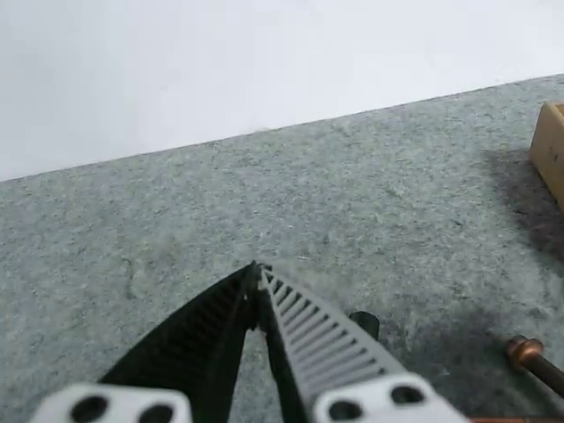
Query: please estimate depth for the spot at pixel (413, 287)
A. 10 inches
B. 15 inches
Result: A. 10 inches
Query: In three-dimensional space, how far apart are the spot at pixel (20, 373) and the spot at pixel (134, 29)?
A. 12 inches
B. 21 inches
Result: A. 12 inches
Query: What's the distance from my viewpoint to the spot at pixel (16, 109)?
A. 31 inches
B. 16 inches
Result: B. 16 inches
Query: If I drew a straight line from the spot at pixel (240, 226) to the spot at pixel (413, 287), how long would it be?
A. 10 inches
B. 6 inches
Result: B. 6 inches
